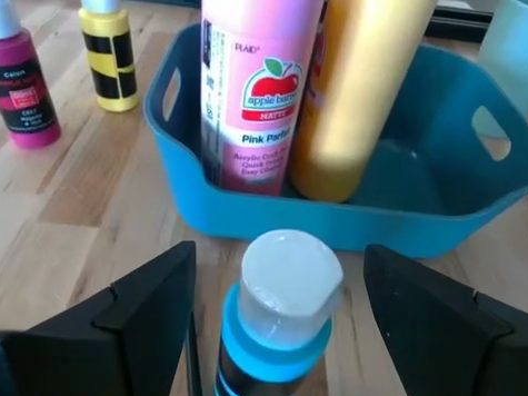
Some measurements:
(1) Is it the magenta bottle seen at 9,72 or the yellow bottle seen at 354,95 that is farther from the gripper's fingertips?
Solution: the magenta bottle
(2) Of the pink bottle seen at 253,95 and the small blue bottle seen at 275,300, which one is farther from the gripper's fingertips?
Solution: the pink bottle
